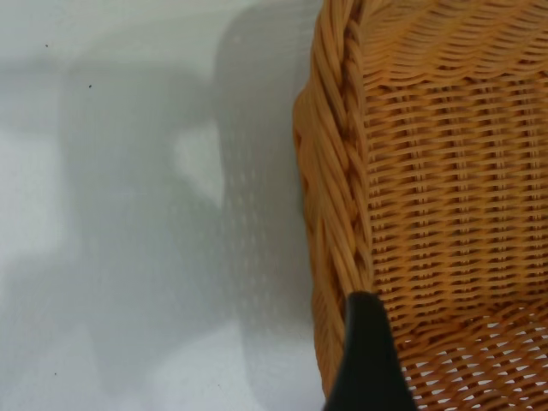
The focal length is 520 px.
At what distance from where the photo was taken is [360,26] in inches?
5.84

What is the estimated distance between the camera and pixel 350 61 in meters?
0.15

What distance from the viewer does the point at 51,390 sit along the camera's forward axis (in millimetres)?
229

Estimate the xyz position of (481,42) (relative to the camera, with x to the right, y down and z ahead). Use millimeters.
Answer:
(89, -75, 234)

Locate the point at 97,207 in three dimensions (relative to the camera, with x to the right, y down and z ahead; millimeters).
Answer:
(-79, -2, 227)

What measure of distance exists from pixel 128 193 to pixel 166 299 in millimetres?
51

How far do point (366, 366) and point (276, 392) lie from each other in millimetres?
182

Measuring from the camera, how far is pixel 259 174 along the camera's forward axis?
248 millimetres

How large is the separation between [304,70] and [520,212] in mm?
135

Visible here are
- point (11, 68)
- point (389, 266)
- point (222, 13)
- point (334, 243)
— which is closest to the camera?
point (334, 243)

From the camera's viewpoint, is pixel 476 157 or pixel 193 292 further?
pixel 476 157

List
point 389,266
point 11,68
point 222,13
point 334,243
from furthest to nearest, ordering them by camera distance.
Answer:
point 389,266, point 222,13, point 11,68, point 334,243

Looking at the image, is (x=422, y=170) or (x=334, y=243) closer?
(x=334, y=243)

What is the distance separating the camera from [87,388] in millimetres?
234

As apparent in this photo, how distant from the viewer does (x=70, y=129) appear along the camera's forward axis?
0.22 meters

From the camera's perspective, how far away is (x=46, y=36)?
214 mm

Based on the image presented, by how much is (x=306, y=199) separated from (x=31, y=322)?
0.425 ft

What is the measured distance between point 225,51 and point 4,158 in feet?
0.34

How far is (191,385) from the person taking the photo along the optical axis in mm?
248

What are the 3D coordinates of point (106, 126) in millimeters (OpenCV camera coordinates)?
(-74, -36, 225)

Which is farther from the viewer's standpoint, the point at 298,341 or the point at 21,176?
the point at 298,341

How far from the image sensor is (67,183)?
22.2cm

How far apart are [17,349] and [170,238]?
0.256 ft
